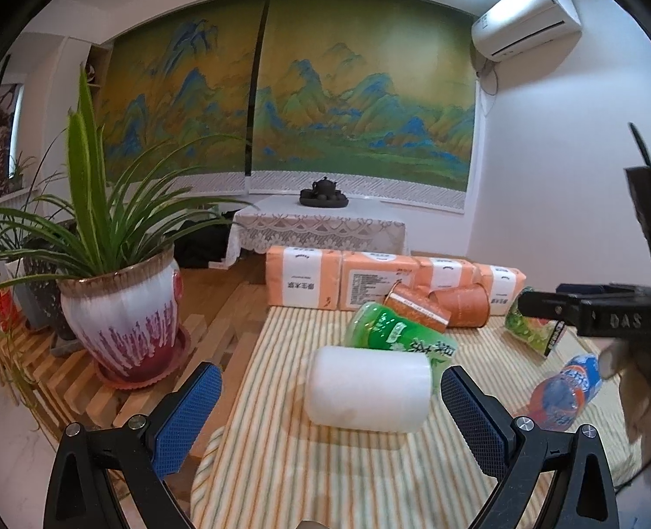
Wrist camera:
- Which one is more distant from the lens: the spot at <288, 393> or the potted plant at <121, 311>? Reply in plain English.
- The spot at <288, 393>, I'd say.
- What is the distance between the camera and the white cup at <369, 389> (m)? Reply in plain English.
- About 0.179 metres.
- How far is the spot at <455, 315> from me, looking through this camera (m)? Reply in plain English.
- Approximately 0.350 metres.
- How far off is the spot at <235, 276> from whoever took this picture (m)? Reply in plain English.
- About 1.235 metres.
- Is the distance from the camera to the striped cloth at <330, 476> smaller than the distance from the camera to the spot at <528, 280>? Return a boolean.
- True
- What distance separates the spot at <352, 439> from the camera (m)? Reply in plain English.
- Maybe 0.195 metres.
- Estimate depth: the spot at <273, 316>. I need it in m. Reply in plain English.
- I'd say 0.377 metres.
- Report the depth value at the spot at <478, 128>. I need it in m. Reply in plain English.
- Looks like 1.451 metres.
